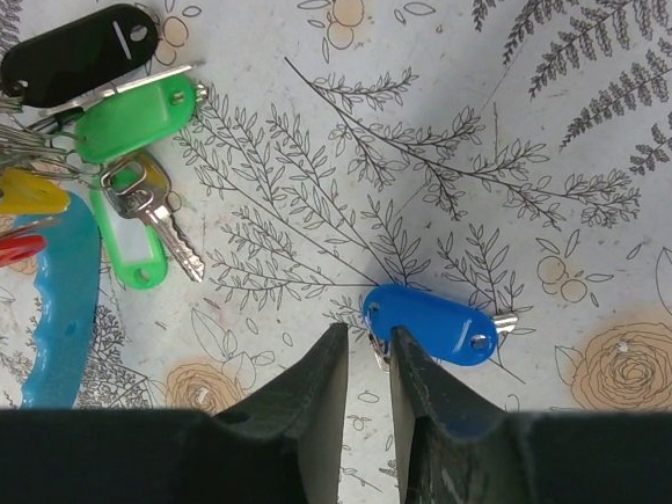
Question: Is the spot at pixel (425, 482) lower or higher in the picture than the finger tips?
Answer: lower

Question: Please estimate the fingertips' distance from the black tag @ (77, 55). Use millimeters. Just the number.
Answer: 124

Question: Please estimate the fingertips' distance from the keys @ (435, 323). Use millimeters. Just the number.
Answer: 24

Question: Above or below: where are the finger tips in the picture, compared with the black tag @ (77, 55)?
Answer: below

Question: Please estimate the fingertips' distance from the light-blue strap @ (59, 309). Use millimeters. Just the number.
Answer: 122

